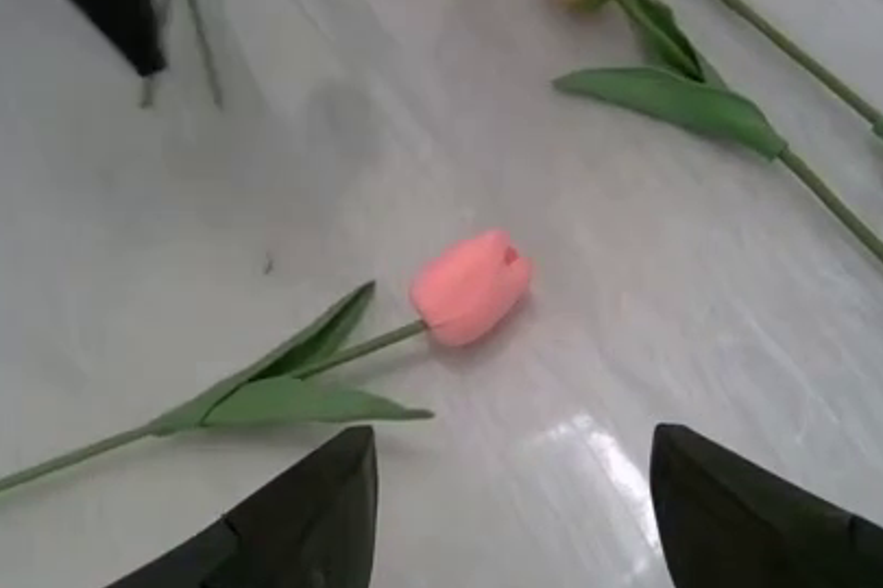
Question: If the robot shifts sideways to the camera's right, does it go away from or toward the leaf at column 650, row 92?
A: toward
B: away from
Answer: A

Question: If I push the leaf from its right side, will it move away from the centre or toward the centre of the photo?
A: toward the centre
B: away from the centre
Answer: A

